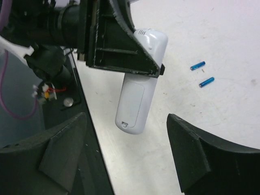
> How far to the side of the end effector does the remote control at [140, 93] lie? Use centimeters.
right: 1.7
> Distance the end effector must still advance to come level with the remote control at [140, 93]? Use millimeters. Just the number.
53
